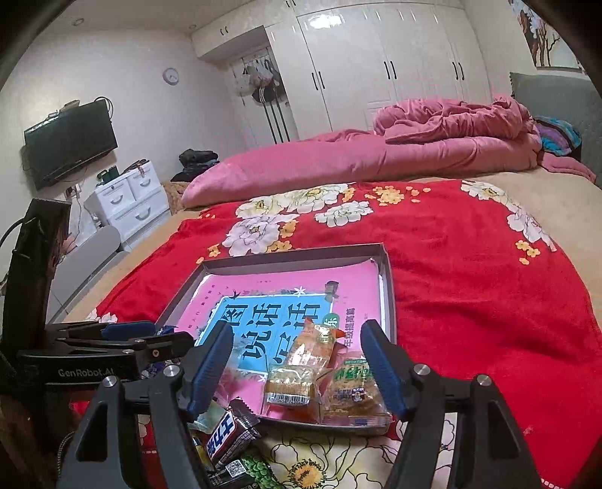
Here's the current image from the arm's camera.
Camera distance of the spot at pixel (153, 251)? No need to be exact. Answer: Roughly 24 inches.
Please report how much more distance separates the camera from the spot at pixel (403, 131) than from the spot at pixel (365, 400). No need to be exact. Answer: Roughly 17 inches.
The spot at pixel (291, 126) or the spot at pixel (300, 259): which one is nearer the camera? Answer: The spot at pixel (300, 259).
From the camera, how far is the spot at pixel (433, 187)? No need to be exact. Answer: Roughly 16 inches.
